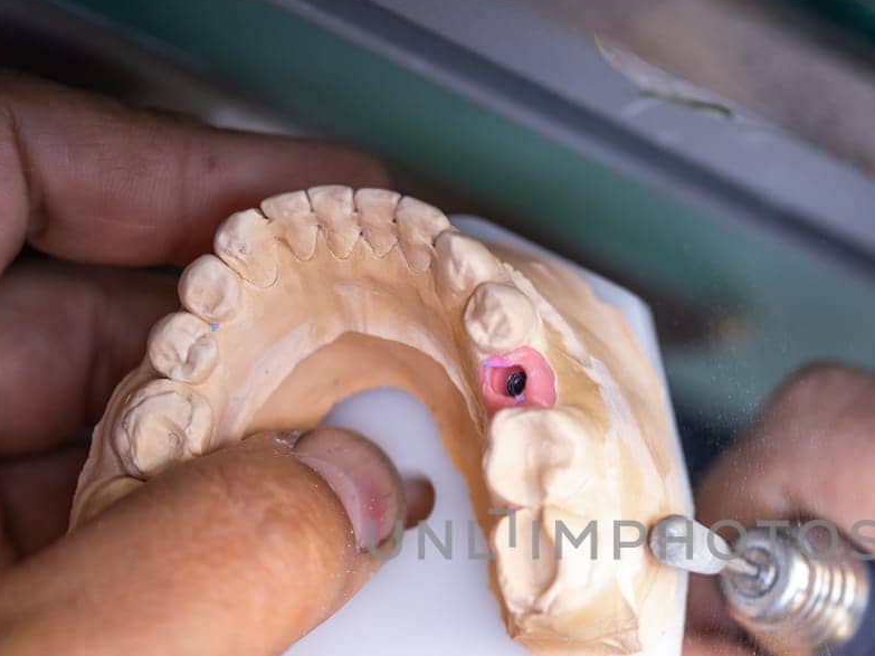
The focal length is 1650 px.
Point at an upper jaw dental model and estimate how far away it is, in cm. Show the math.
Location: (459, 359)
Opposite edges: (180, 284), (684, 510)
Size in pixels = √((684 - 180)² + (510 - 284)²) = 552 px
True size ≈ 5.9 cm
Distance = focal length · true size / size in pixels = 1650 · 5.9 / 552 = 17.6 cm
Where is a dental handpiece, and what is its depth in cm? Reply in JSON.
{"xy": [809, 604], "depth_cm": 18.6}
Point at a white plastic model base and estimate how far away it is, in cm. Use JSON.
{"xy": [452, 585], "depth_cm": 18.7}
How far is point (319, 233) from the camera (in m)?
0.179
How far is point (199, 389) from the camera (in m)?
0.178
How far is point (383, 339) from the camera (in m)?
0.189
